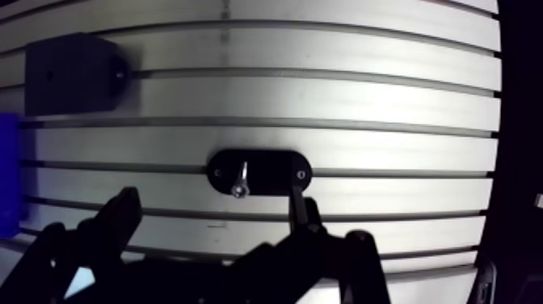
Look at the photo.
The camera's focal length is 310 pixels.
When the point at column 313, row 232 and the point at column 453, row 183 are compared by distance to the camera, the closer is the point at column 313, row 232.
The range from the camera to the point at column 478, row 35 is 28.3 cm.
The estimated distance from the point at column 175, row 207 to the point at column 313, row 232 is 23.5 cm.
Measured point to point, the point at column 478, row 35 and the point at column 302, row 221 are 32.8 cm apart.
Between the point at column 362, row 237 and the point at column 175, row 207, the more distant from the lens is the point at column 175, row 207.
